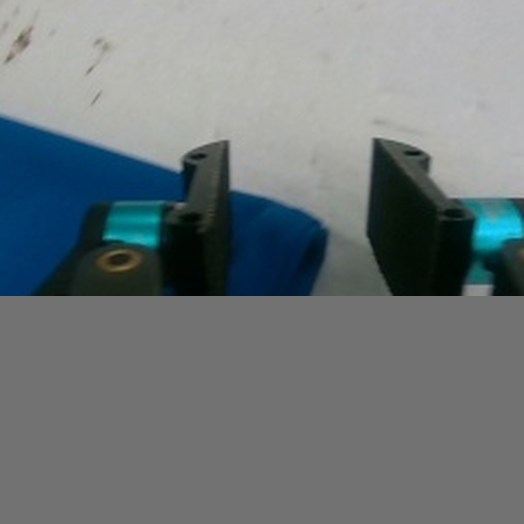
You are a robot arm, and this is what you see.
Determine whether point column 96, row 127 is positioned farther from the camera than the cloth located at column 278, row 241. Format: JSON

{"answer": true}

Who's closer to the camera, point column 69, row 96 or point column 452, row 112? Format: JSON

{"answer": "point column 452, row 112"}

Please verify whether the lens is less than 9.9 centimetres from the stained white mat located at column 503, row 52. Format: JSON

{"answer": false}

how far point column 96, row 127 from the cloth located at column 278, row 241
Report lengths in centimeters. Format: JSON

{"answer_cm": 7.4}

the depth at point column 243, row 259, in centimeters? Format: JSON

{"answer_cm": 9.5}

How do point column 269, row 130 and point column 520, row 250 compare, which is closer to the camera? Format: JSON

{"answer": "point column 520, row 250"}

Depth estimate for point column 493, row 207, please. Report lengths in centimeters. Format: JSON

{"answer_cm": 8.0}

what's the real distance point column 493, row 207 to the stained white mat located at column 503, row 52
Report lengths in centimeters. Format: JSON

{"answer_cm": 7.0}

